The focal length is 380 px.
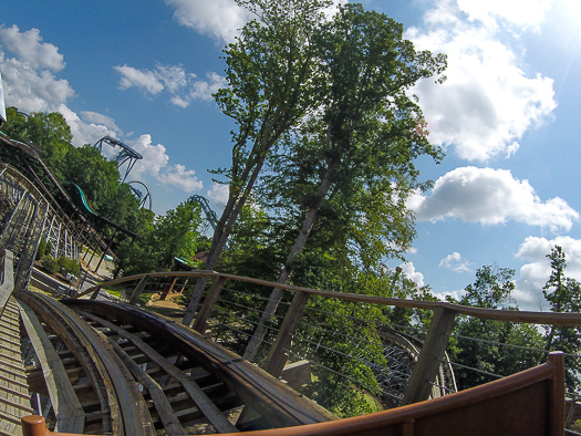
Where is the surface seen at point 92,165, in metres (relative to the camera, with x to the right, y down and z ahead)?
(-32.87, -8.77, 63.76)

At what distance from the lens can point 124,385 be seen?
359cm

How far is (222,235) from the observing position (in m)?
14.9

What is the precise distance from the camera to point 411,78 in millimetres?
14331

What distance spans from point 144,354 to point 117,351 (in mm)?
341

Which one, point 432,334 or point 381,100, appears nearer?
point 432,334

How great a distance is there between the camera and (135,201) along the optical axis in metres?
75.0

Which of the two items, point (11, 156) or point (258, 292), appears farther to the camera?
point (11, 156)

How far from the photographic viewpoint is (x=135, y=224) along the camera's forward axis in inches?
2600

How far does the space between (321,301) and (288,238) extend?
3.46 m

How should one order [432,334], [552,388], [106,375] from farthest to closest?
[106,375], [432,334], [552,388]

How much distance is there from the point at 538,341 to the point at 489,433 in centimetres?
3833

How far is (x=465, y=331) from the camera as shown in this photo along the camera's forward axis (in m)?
29.6

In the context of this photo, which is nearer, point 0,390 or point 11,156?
point 0,390

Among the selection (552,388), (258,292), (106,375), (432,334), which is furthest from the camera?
(258,292)

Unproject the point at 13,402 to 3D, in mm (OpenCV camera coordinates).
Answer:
(-1935, 1290, 2702)

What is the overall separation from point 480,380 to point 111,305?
98.5 ft

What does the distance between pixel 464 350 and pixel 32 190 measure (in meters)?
37.5

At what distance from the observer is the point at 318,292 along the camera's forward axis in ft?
12.2

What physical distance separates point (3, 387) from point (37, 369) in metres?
1.63

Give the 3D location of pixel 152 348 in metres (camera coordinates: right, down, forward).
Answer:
(-1.97, 1.85, 5.44)

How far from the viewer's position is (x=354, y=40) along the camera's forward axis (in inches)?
542

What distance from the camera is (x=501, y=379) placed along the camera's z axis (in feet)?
4.31
